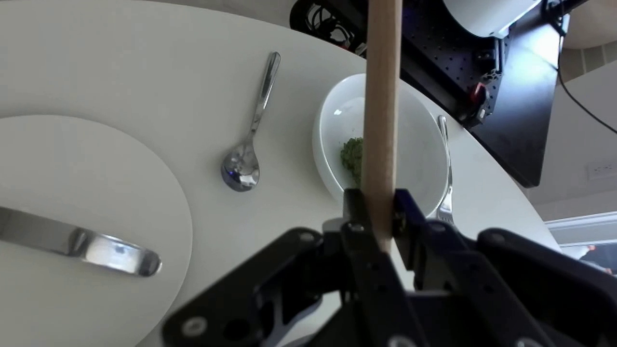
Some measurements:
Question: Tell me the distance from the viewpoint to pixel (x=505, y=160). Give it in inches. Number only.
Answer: 23.2

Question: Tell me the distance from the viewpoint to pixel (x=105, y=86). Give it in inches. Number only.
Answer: 12.7

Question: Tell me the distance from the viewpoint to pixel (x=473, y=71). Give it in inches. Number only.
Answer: 23.6

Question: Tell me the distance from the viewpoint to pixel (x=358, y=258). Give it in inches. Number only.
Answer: 4.0

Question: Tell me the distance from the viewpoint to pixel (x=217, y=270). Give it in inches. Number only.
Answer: 12.7

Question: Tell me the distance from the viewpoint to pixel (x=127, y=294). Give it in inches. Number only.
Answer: 10.9

